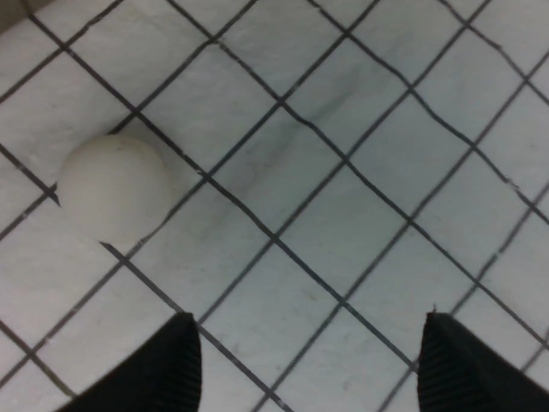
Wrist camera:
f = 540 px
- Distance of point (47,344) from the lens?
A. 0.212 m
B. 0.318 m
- A
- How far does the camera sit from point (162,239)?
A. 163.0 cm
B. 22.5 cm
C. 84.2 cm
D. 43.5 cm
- B
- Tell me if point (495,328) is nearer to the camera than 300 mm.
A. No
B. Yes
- B
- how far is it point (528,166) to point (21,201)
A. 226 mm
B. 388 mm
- A
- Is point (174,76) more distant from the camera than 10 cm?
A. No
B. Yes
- B
